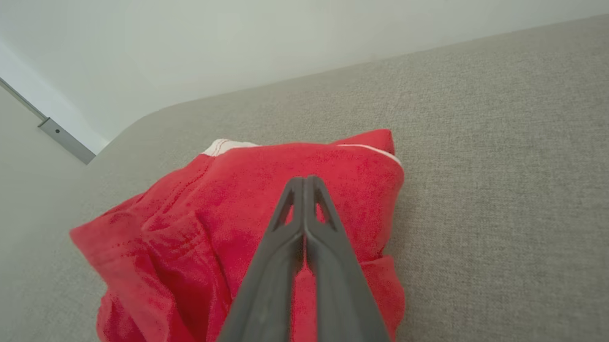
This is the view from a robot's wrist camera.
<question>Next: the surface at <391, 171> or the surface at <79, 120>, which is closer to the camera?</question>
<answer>the surface at <391, 171></answer>
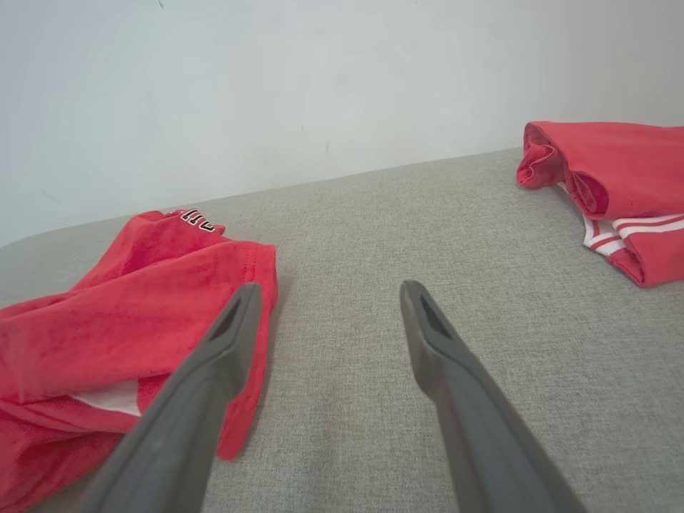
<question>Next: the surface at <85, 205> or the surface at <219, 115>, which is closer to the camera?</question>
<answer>the surface at <219, 115></answer>
